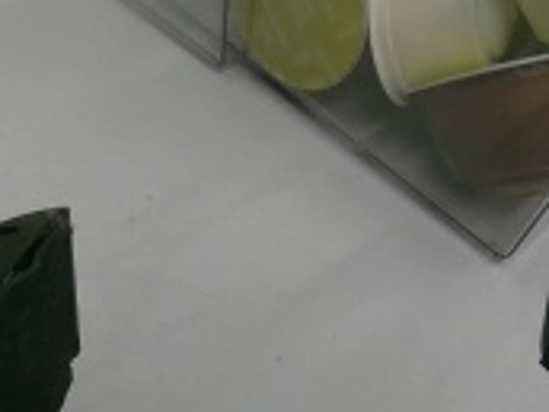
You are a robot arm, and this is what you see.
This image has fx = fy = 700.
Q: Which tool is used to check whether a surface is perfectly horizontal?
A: A spirit level
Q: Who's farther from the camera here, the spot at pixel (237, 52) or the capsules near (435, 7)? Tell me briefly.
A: the spot at pixel (237, 52)
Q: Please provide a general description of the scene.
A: A clear container holding several small cup-like items, some with yellow-green and brown colouring, stands on a pale, plain surface at the upper right. Dark gripper parts are visible at the left and right edges. The middle of the surface is largely empty.
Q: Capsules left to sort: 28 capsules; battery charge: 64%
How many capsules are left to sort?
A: 28 capsules
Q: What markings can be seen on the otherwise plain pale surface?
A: A few small dark specks
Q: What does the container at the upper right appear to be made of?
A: Clear plastic
